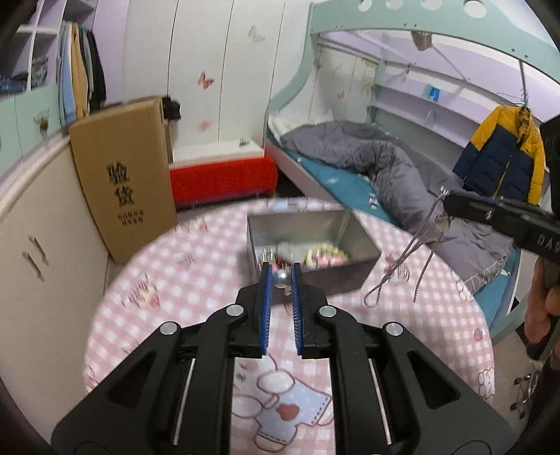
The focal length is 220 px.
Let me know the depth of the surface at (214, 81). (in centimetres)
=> around 128.5 centimetres
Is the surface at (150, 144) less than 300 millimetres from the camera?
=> no
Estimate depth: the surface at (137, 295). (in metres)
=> around 0.212 metres
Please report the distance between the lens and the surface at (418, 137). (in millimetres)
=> around 1597 millimetres
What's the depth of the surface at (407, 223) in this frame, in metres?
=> around 0.777 metres
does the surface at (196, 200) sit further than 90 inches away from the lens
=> no
